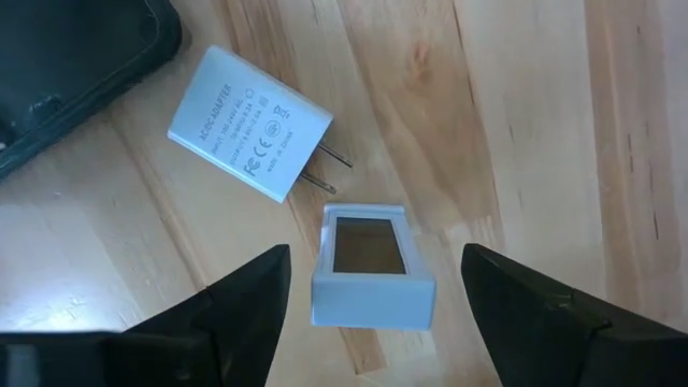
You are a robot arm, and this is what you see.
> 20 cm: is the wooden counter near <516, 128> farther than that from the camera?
No
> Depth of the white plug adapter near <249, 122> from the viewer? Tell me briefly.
Roughly 11.5 cm from the viewpoint.
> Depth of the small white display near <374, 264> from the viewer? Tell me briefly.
About 10.2 cm from the camera.
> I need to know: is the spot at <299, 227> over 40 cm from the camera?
No
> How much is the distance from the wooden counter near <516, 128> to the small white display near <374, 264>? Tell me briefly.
About 8.7 cm, straight-line.
